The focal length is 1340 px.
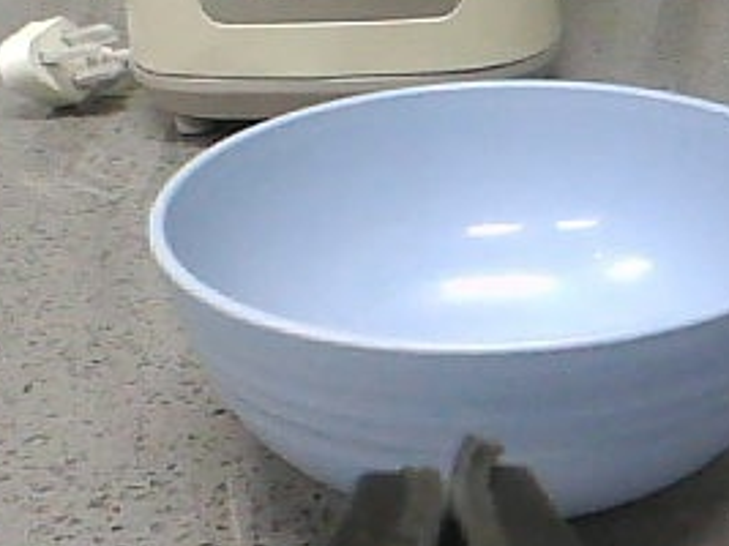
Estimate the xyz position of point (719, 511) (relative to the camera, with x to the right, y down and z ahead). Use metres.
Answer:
(0.068, 0.046, 0.253)

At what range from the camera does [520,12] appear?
0.432m

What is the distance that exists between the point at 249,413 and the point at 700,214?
0.119 meters

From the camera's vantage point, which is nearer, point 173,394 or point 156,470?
point 156,470

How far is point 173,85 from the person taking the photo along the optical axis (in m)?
0.445

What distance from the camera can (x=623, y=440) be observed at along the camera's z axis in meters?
0.215

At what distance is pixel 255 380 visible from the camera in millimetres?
227

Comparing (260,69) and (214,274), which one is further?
(260,69)

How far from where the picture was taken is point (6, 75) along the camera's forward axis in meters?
0.487

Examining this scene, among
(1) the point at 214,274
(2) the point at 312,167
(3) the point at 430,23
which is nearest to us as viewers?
(1) the point at 214,274

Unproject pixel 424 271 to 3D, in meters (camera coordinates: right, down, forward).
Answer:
(0.014, 0.000, 0.318)

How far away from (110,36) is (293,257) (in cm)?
22.3

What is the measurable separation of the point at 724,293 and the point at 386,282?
7.8cm

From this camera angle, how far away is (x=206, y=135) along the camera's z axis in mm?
471

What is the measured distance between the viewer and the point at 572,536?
0.104 metres

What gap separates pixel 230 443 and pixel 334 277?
0.151 feet

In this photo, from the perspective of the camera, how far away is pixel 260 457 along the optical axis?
28.4 cm

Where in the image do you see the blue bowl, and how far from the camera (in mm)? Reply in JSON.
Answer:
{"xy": [501, 282], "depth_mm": 318}

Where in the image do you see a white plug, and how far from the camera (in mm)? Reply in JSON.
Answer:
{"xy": [61, 64], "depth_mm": 492}
